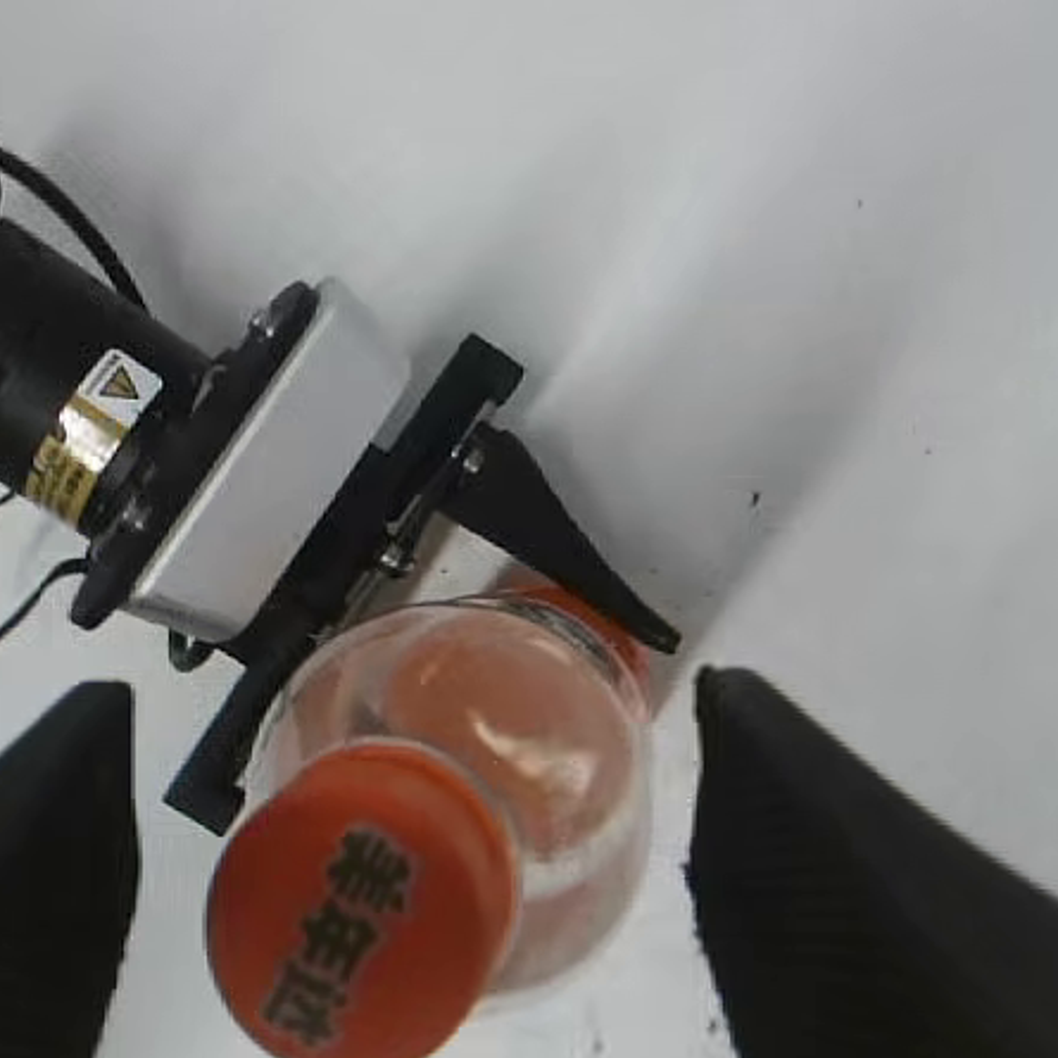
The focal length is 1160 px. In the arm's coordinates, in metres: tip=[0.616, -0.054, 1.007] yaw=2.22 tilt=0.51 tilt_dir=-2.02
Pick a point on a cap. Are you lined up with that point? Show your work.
Cap: at (360, 940)
Going straight down, the gripper lands at: (414, 771)
Offset right in the picture ≈ -0.002 m
Offset up in the picture ≈ -0.013 m
Picture right, in the arm's axes = (cos(yaw), sin(yaw)) = (cos(2.22), sin(2.22)) = (-0.605, 0.797)
Picture up, in the arm's axes = (-sin(yaw), cos(yaw)) = (-0.797, -0.605)
Move = offset right × picture right + offset up × picture up = -0.002 × (-0.605, 0.797) + (-0.013) × (-0.797, -0.605) = (0.012, 0.006) m
Goal = tip + move = (0.616, -0.054) + (0.012, 0.006) = (0.628, -0.048) m
Distance to move = √(0.012² + 0.006²) = 0.013 m
Lined up (within 0.02 m)? 0.013 < 0.02, so yes
